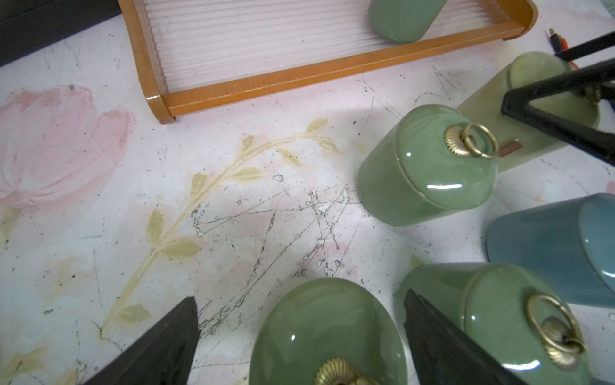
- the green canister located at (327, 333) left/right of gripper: Right.
